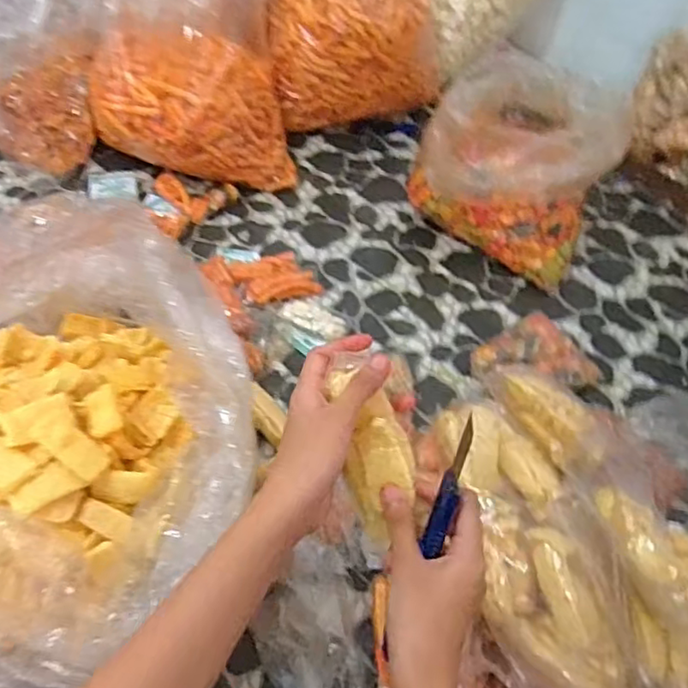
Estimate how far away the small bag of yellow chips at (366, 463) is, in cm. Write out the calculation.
Edge pixels: (343, 354), (385, 549)
Real size ≈ 13.0 cm
Apparent size = sqrt((385 - 343)^2 + (549 - 354)^2) = 199 px
Focal length ≈ 610 px
Depth = focal length * real size / apparent size = 610 * 13.0 / 199 = 39.8 cm
